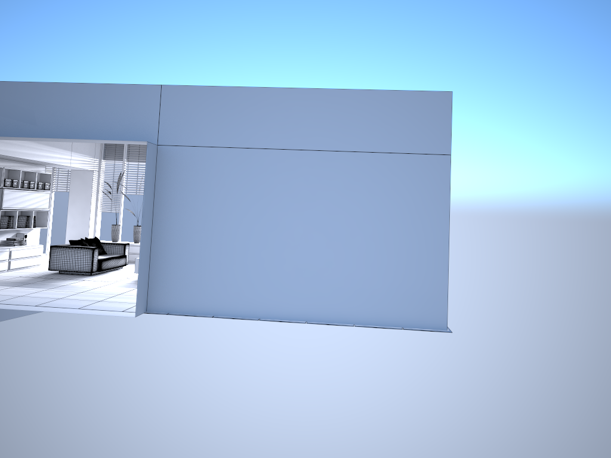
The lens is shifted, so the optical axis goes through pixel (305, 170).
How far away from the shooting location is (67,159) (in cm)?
1209

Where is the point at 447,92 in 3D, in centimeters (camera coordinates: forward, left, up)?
(685, -185, 101)

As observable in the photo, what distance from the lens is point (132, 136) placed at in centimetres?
717

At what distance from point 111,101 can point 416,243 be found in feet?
14.9

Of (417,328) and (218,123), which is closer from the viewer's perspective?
(417,328)

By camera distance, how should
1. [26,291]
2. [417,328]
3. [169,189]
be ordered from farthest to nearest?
[26,291] > [169,189] > [417,328]

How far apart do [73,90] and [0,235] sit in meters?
5.24

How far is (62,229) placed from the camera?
67.1ft

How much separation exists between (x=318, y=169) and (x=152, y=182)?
2.21 meters

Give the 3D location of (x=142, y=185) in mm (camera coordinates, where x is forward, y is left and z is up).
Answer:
(13609, 4208, -379)

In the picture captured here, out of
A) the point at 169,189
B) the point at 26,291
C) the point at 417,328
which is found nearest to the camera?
the point at 417,328

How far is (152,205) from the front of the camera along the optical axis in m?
7.03

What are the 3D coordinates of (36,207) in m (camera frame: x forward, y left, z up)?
(11.51, 5.88, -0.80)

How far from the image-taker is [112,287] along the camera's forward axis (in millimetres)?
8882

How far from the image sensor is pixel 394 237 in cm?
675

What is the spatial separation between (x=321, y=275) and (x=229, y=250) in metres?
1.26

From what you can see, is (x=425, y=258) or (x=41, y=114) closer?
(x=425, y=258)

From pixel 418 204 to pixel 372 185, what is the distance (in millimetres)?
635

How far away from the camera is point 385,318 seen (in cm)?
668

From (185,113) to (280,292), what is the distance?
270 centimetres

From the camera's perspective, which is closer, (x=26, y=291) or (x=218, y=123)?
(x=218, y=123)

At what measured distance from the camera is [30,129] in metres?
7.30

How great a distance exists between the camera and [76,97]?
23.9 ft
